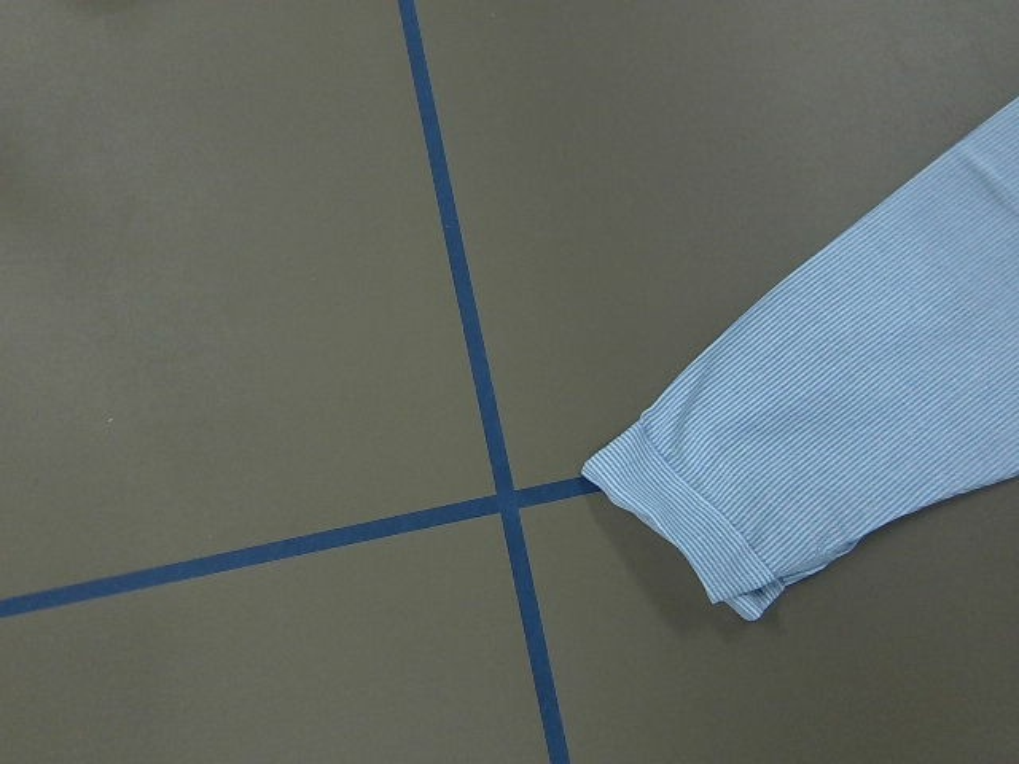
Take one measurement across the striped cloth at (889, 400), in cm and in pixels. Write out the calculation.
True size: about 14.2 cm
Edge pixels: (791, 275), (961, 492)
Size in pixels = sqrt((961 - 791)^2 + (492 - 275)^2) = 276 px
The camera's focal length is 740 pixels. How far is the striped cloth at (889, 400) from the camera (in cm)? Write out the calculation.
Depth = focal length * true size / size in pixels = 740 * 14.2 / 276 = 38.1 cm
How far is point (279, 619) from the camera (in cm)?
40.2
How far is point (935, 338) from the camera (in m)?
0.400
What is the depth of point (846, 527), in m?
0.377
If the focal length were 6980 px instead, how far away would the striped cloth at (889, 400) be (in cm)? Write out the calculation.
Depth = focal length * true size / size in pixels = 6980 * 14.2 / 276 = 359.1 cm
